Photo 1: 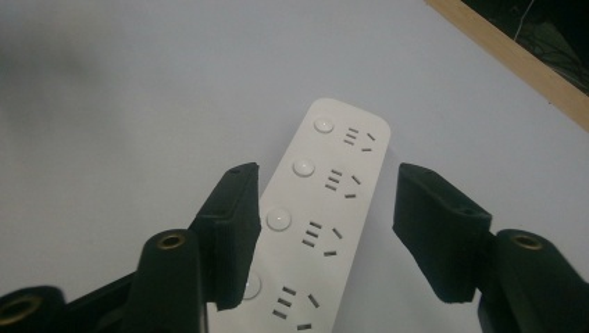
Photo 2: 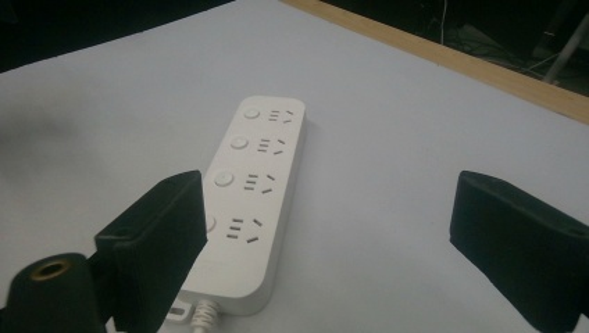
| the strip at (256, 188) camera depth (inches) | 9.3 |
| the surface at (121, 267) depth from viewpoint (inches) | 2.4 |
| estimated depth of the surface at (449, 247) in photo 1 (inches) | 2.9 |
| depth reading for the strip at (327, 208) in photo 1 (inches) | 7.7 |
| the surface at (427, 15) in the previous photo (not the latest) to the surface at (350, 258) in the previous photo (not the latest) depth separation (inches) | 8.7 |
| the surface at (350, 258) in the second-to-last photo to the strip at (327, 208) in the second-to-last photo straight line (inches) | 1.3 |
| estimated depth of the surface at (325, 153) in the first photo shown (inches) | 8.6 |
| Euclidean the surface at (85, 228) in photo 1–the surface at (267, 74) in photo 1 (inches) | 8.0 |
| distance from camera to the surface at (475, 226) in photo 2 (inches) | 3.3 |
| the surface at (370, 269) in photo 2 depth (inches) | 8.8 |
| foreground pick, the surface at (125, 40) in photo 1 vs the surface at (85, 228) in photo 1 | surface at (85, 228) in photo 1 |
